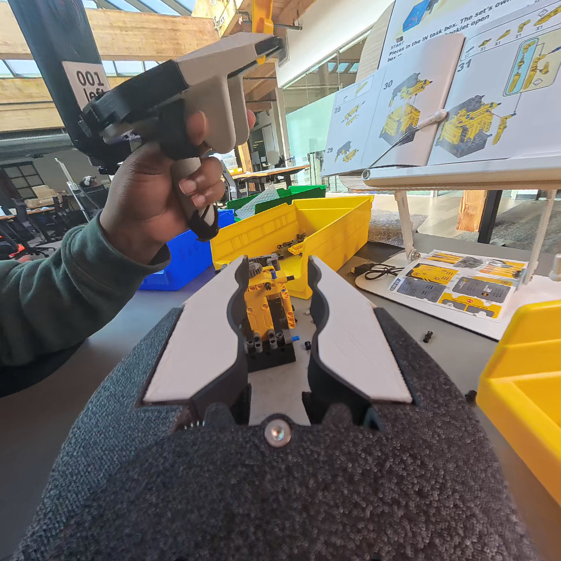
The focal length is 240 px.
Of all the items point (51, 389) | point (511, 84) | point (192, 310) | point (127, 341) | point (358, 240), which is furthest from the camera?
point (358, 240)

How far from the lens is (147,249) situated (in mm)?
240

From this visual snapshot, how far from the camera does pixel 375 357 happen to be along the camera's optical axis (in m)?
0.073

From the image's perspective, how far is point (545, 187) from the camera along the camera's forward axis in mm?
201

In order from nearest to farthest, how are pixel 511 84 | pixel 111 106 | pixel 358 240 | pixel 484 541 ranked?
pixel 484 541, pixel 111 106, pixel 511 84, pixel 358 240

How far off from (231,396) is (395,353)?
53mm

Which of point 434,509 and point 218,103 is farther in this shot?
point 218,103

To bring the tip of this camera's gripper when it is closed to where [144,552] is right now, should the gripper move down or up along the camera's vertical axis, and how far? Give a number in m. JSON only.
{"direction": "down", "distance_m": 0.057}

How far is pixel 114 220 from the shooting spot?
21.8 centimetres

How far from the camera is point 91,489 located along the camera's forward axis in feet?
0.152

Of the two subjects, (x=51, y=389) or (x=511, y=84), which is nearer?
(x=511, y=84)

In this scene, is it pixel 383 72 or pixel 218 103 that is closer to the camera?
pixel 218 103

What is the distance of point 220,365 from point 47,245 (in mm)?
6156

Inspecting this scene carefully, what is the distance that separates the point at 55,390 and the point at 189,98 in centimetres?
35.6

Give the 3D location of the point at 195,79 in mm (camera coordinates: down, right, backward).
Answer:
(-132, -55, -154)

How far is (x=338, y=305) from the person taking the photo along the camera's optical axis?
95 millimetres

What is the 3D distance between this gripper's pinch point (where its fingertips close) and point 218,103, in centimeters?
12.2

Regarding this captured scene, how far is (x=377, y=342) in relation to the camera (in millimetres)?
78

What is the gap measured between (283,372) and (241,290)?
0.177 metres

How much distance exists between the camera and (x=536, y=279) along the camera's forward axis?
0.313 metres

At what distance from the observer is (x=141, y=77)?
151mm

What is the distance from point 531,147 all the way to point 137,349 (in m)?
0.313

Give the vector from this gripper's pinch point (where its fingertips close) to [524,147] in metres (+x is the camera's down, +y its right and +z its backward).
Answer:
(-0.099, 0.208, -0.048)

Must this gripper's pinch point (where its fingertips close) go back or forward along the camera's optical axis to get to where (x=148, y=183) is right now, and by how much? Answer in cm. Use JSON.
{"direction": "forward", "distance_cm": 4.5}

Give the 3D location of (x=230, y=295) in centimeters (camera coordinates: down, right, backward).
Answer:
(0.6, -2.1, -9.9)

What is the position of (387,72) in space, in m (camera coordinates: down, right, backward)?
(-0.261, 0.134, -0.295)

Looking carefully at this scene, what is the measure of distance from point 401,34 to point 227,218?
18.32 inches
